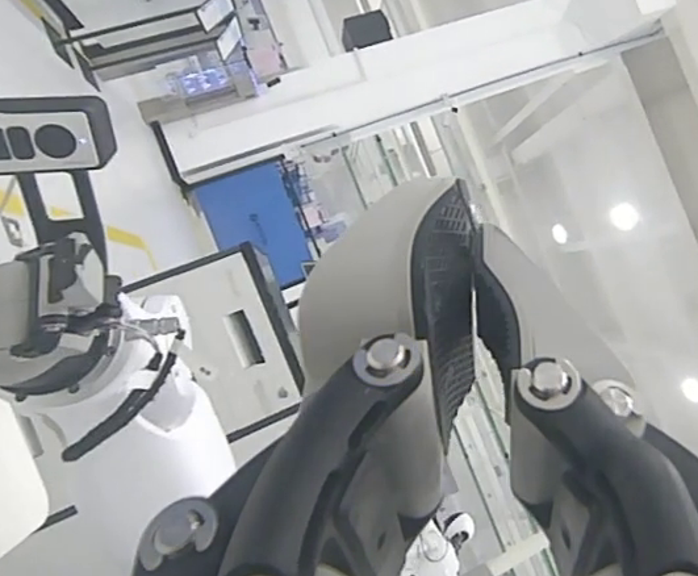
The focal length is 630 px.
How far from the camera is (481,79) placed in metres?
3.258

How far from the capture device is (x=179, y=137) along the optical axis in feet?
12.484

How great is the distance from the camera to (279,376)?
3.895ft

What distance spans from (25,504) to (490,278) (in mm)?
665

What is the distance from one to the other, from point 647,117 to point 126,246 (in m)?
2.886

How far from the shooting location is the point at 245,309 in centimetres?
116.8

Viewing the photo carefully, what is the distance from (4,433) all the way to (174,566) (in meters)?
0.669

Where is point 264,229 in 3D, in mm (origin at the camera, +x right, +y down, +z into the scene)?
(-554, -408, 4232)

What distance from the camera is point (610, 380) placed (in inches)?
3.58

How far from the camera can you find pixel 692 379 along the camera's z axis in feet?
11.607

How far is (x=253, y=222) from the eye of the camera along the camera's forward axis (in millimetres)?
4230

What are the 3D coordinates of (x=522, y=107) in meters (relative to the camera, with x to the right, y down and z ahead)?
(1.300, -1.358, 4.229)

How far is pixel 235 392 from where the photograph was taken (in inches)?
47.54

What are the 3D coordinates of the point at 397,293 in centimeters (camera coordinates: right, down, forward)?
(0.8, 0.1, 10.0)

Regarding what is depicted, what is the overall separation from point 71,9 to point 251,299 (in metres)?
2.911

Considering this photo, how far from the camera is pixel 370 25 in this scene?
3.922 metres
